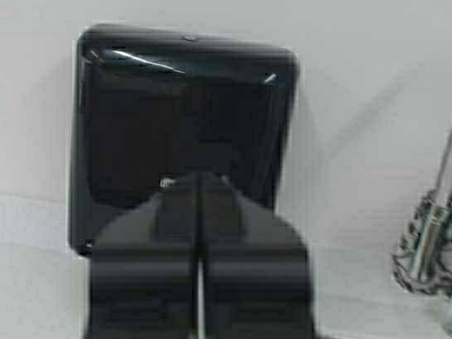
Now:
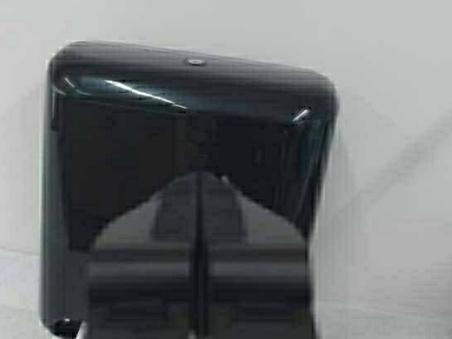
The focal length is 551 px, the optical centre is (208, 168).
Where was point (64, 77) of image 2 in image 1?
[90, 50]
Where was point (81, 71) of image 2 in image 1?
[104, 45]
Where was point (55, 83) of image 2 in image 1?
[83, 55]
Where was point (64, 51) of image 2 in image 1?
[90, 31]
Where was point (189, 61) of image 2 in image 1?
[186, 37]
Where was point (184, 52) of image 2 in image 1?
[181, 32]
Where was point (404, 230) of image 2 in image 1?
[358, 179]
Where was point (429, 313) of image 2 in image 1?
[380, 248]
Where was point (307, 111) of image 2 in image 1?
[274, 75]
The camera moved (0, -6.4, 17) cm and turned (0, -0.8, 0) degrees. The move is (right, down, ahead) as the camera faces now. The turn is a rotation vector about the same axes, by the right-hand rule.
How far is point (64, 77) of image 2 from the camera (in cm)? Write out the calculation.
Same point in image 1: (90, 50)
Lens distortion: small
Without the rotation = (90, 50) rotated by (0, 0.8, 0) degrees = (98, 50)
Parallax in x = 98 − 64 = 34 px
Pixels from centre = 98 − 208 = -110 px
Depth = (focal length × move right − pixels from centre × move ahead) ÷ parallax = (551 × 0 − (-110) × 17) ÷ 34 = (0 − (-1870)) ÷ 34 = 1870 ÷ 34 = 55.0 cm
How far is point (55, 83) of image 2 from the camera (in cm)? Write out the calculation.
Same point in image 1: (83, 55)
Lens distortion: small
Without the rotation = (83, 55) rotated by (0, 0.8, 0) degrees = (91, 55)
Parallax in x = 91 − 55 = 36 px
Pixels from centre = 91 − 208 = -117 px
Depth = (focal length × move right − pixels from centre × move ahead) ÷ parallax = (551 × 0 − (-117) × 17) ÷ 36 = (0 − (-1989)) ÷ 36 = 1989 ÷ 36 = 55.2 cm
